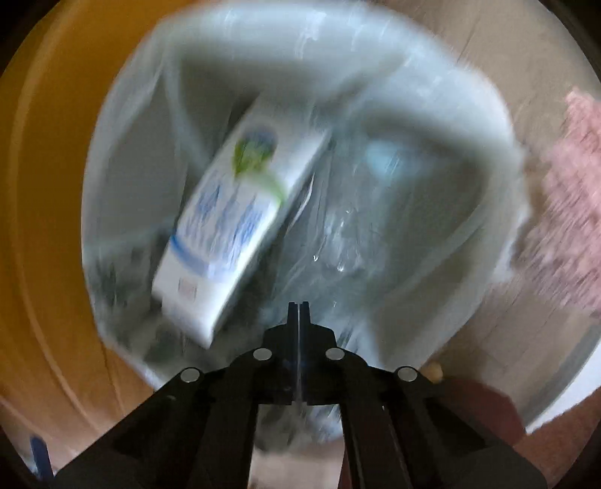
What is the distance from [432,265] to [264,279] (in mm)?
123

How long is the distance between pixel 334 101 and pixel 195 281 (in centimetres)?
14.8

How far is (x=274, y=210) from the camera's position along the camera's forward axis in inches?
5.55

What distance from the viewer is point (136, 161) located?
3.74 inches

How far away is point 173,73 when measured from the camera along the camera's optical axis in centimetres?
7.4

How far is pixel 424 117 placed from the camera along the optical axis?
9.2cm

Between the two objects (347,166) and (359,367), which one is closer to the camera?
(359,367)

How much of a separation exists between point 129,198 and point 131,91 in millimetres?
63

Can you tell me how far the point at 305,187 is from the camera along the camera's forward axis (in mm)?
158

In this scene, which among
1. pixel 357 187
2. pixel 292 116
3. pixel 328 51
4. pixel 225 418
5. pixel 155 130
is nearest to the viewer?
pixel 225 418

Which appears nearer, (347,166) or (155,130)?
(155,130)

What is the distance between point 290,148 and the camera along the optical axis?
137 millimetres

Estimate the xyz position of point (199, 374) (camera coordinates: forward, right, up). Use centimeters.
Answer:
(5.9, -3.0, -3.8)

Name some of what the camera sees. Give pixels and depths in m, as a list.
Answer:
- milk carton (240, 222): 0.144 m

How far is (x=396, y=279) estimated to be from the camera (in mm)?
131

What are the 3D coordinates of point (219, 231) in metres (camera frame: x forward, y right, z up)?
(0.146, -0.052, 0.012)

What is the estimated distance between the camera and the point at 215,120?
5.10 inches

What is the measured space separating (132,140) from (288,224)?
11.8 cm
